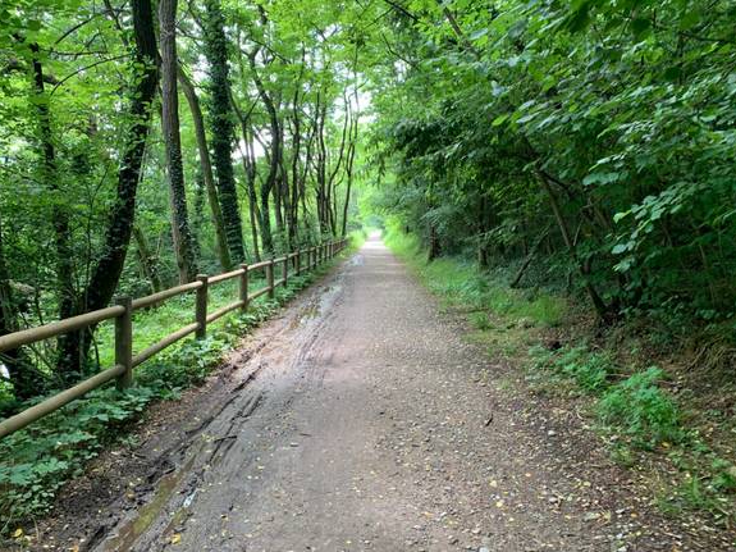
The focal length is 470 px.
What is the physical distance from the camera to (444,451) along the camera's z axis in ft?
12.6

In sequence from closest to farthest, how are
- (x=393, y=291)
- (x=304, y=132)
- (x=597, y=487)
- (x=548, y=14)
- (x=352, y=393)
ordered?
(x=548, y=14)
(x=597, y=487)
(x=352, y=393)
(x=393, y=291)
(x=304, y=132)

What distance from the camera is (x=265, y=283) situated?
40.3 feet

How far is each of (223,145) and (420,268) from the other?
8976 millimetres

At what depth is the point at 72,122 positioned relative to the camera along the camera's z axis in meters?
5.49

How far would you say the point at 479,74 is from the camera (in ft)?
13.8

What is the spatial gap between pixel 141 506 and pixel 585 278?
5.42 metres

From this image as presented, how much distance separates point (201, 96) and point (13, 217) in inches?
523

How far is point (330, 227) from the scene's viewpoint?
2915 centimetres

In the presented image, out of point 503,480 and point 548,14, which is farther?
point 503,480

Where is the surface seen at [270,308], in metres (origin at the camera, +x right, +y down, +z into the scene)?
(-2.08, 0.69, 9.98)

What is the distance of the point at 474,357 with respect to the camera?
641 cm

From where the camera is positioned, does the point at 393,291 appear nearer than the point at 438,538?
No

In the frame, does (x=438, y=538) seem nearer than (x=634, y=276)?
Yes

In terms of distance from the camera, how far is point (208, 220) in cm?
1716

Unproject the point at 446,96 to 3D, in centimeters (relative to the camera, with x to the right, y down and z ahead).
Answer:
(106, -243, 633)

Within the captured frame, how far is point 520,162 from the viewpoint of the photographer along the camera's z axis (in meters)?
6.57

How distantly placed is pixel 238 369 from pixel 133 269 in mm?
6722

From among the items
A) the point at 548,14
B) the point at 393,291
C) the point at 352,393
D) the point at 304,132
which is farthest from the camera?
the point at 304,132

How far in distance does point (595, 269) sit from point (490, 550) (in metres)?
4.53

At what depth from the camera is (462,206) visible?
40.2 feet

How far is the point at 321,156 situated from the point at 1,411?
812 inches

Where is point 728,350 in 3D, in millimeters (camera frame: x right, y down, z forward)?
(3204, 659, 4153)
